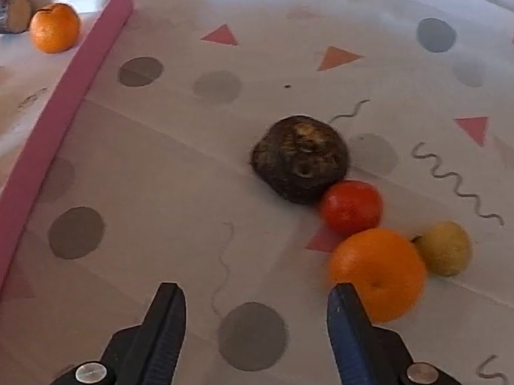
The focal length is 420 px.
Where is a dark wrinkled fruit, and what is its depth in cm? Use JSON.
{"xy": [300, 157], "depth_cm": 20.5}
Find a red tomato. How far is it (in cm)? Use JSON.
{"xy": [353, 202], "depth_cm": 19.2}
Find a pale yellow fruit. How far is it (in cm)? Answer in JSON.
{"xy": [443, 246], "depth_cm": 18.2}
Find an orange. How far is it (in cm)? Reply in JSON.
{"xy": [379, 261], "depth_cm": 16.3}
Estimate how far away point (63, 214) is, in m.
0.211
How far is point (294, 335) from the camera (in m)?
0.176
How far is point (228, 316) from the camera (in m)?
0.182
